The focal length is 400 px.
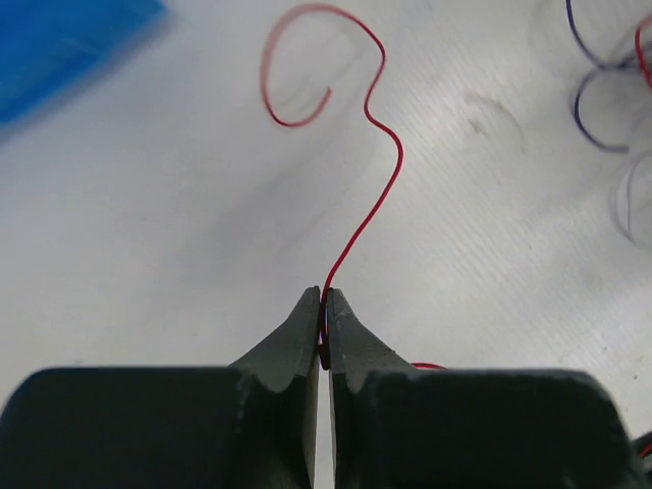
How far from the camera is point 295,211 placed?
0.241 m

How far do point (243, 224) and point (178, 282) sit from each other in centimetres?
6.0

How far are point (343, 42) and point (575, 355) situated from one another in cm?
23.5

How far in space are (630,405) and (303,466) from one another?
281mm

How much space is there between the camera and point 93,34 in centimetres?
18.1

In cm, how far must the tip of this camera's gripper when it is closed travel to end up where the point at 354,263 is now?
9.9

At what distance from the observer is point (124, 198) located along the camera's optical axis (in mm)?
247

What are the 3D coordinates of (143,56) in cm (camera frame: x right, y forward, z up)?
(-10.5, 22.4, 11.0)

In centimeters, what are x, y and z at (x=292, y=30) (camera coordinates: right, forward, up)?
(-1.9, 21.6, 12.0)

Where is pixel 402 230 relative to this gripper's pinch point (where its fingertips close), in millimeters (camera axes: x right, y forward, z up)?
(46, 90, 29)

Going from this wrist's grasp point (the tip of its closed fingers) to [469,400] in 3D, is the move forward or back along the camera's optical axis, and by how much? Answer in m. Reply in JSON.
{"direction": "back", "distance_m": 0.117}

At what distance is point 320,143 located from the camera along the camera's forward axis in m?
0.230

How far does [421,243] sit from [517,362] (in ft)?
0.332

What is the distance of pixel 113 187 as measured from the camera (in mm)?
245

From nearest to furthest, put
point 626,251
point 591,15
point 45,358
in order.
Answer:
point 591,15
point 626,251
point 45,358

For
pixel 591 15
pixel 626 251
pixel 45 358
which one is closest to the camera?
pixel 591 15

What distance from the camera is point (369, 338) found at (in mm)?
96

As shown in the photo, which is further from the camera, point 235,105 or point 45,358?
point 45,358

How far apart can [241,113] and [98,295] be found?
15.5 cm

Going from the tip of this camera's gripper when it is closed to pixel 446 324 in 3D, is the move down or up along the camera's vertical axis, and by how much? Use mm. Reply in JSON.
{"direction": "down", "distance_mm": 29}

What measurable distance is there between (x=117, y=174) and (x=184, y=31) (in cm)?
9.3

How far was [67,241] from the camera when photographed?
25.7cm

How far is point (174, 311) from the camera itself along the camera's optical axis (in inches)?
10.38

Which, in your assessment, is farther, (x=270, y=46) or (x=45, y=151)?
(x=45, y=151)

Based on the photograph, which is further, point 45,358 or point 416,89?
point 45,358

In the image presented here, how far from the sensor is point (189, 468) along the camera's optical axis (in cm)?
2.9

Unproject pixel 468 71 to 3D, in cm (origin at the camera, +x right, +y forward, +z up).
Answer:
(7.6, 21.5, 9.7)
